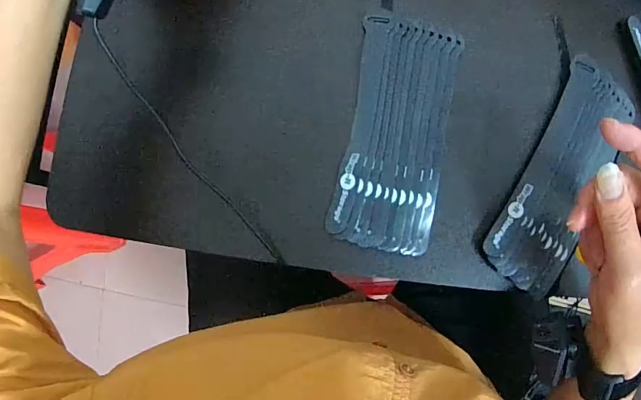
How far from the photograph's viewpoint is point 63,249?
3.270ft

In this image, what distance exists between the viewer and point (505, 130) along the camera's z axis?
13.94 inches

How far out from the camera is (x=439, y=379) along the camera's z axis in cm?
29.8

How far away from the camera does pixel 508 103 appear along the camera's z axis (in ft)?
1.164

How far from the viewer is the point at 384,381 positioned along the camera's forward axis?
282mm

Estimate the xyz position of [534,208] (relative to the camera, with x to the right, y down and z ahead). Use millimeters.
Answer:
(175, 6, 332)

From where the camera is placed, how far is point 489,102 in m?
0.358

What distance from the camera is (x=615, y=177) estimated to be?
0.205 m

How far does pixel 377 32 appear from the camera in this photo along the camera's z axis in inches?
14.56

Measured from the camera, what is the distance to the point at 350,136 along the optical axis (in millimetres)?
371

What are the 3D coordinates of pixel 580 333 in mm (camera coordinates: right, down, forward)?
(204, 98, 289)

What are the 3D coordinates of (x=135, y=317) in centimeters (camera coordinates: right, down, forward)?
(-49.3, 32.2, 110.2)
